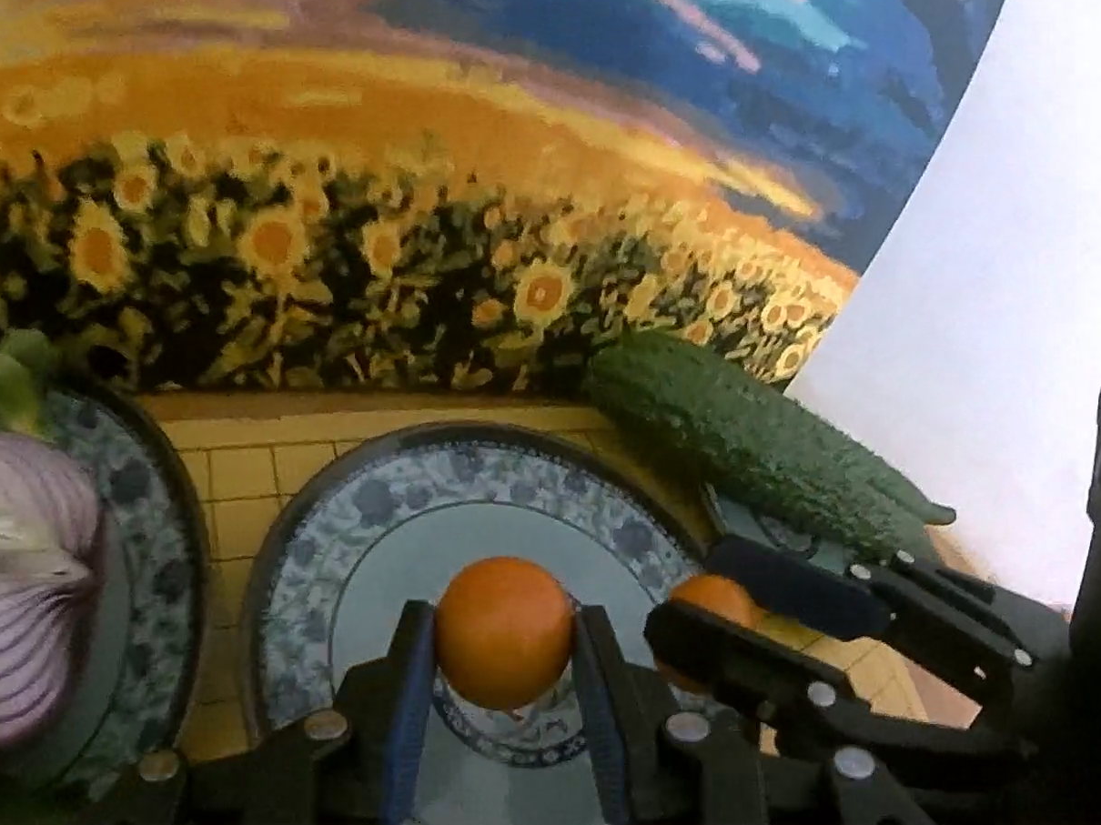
**Imagine wiping the image blank with a sideways stroke beginning at the left border. Does the sunflower painting seen at (267, 121) vanish ahead of the centre point?**
yes

**If a grayscale depth render shows close things white and distant things black, which would be blacker, the sunflower painting seen at (267, 121) or the bumpy green gourd seen at (757, 445)?**
the bumpy green gourd

**If a portrait-mode effect kept the foreground crisp and blurred the background, which of the bumpy green gourd seen at (757, 445) or the orange seen at (504, 618) would end up blurrier?**
the bumpy green gourd

**If the sunflower painting seen at (267, 121) got shoved toward the orange seen at (504, 618), would it move to the right from the camera's view?**
yes

**If you trim the photo inward from its right edge, which gets cut off first, the bumpy green gourd seen at (757, 445) or the orange seen at (504, 618)?**
the bumpy green gourd

